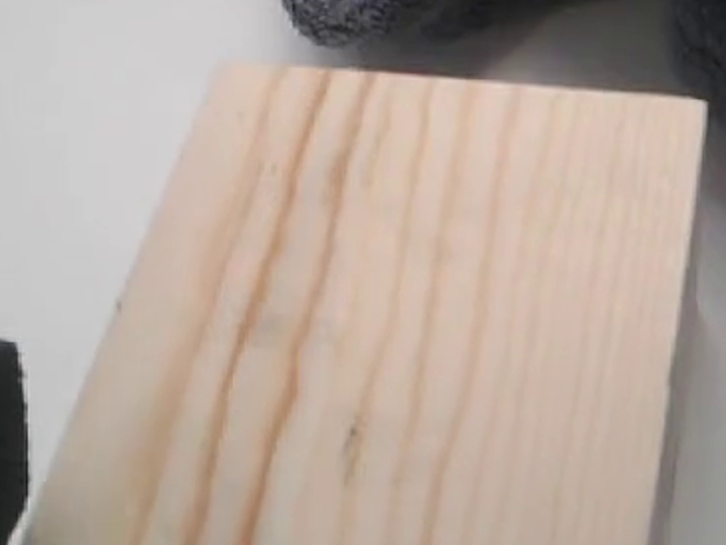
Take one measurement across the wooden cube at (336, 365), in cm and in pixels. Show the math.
Actual size ≈ 7.7 cm
Edge pixels: (107, 334), (666, 410)
Size in pixels = √((666 − 107)² + (410 − 334)²) = 564 px
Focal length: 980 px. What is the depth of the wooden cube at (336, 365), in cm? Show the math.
Depth = focal length × actual size / size in pixels = 980 × 7.7 / 564 = 13.4 cm
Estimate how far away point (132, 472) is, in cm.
12.9
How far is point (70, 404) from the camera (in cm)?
23.7
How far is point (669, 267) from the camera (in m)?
0.126
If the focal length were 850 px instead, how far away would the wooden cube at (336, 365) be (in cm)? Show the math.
Depth = focal length × actual size / size in pixels = 850 × 7.7 / 564 = 11.6 cm
